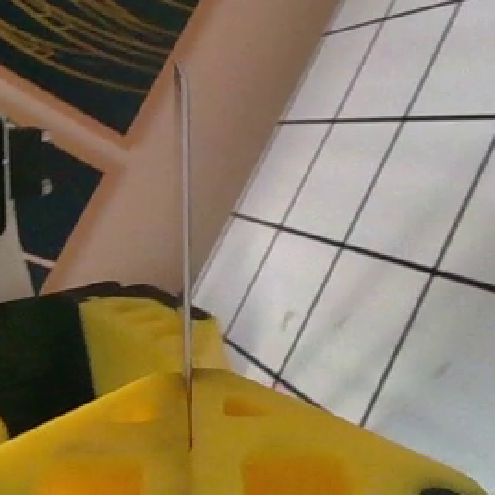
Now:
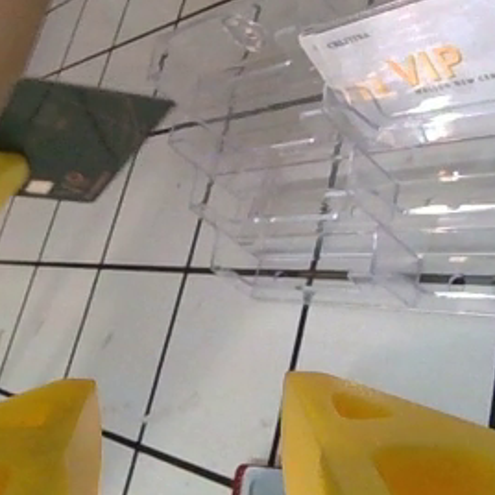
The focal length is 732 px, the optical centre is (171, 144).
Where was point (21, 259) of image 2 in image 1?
[320, 234]
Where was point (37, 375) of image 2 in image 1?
[337, 381]
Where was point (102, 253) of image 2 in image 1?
[438, 256]
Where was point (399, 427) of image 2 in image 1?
on the gripper
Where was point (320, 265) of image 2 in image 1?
out of view
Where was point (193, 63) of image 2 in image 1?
out of view
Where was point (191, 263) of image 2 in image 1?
out of view
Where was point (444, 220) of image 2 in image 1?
out of view
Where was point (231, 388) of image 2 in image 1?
out of view
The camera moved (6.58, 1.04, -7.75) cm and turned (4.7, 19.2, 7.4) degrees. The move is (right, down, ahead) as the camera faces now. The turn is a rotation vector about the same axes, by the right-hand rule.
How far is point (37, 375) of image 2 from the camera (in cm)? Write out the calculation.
Same point in image 1: (337, 381)
Lens distortion: small
Without the rotation = (337, 381) rotated by (-4.7, -19.2, -7.4) degrees = (123, 435)
Shift in x = 123 - 37 = 86 px
Pixels from centre = 123 - 171 = -48 px
Depth = (focal length × move right - pixels from centre × move ahead) / shift = (732 × 6.58 - (-48) × (-7.75)) / 86 = (4816.56 - 372) / 86 = 4444.56 / 86 = 51.7 cm
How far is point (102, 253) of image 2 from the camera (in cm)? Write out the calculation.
Same point in image 1: (438, 256)
Lens distortion: small
Without the rotation = (438, 256) rotated by (-4.7, -19.2, -7.4) degrees = (199, 291)
Shift in x = 199 - 102 = 97 px
Pixels from centre = 199 - 171 = 28 px
Depth = (focal length × move right - pixels from centre × move ahead) / shift = (732 × 6.58 - 28 × (-7.75)) / 97 = (4816.56 - (-217)) / 97 = 5033.56 / 97 = 51.9 cm
